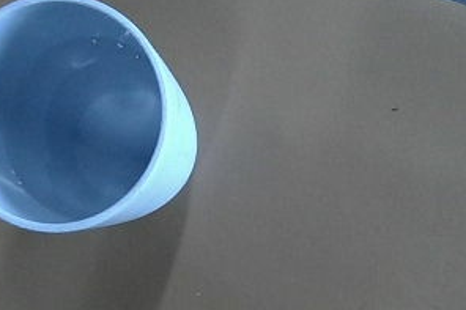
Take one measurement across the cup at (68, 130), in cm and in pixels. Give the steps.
Physical size ≈ 8.1 cm
Endpoints: (6, 7), (114, 222)
Apparent size = √((114 − 6)² + (222 − 7)²) = 241 px
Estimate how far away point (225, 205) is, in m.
0.337
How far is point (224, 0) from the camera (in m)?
0.340
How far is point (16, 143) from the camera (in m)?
0.291
